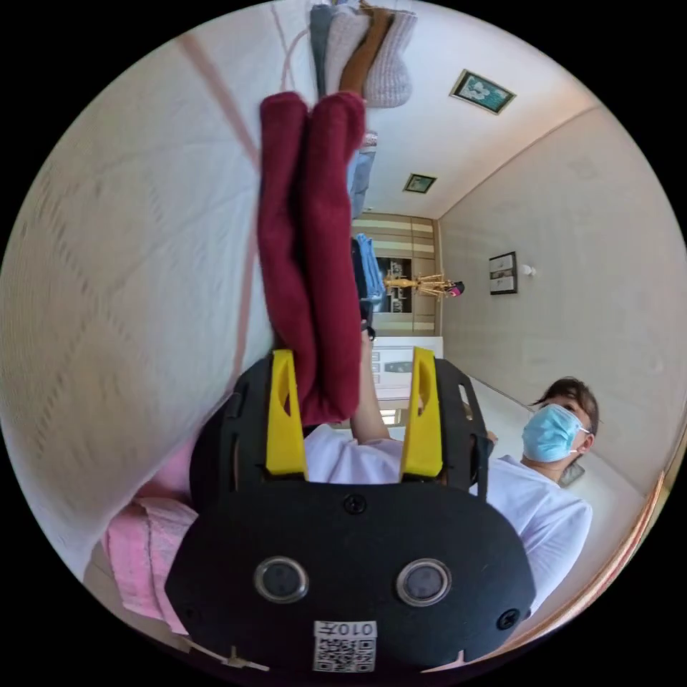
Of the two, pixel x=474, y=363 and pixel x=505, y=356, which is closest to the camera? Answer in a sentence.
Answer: The closer one is pixel x=505, y=356.
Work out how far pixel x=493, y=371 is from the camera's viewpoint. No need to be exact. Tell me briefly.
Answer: Roughly 289 cm.
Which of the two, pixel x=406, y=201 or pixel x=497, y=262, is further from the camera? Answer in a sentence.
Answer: Pixel x=406, y=201, it's more distant.
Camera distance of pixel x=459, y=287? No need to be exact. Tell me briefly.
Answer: Roughly 224 cm.
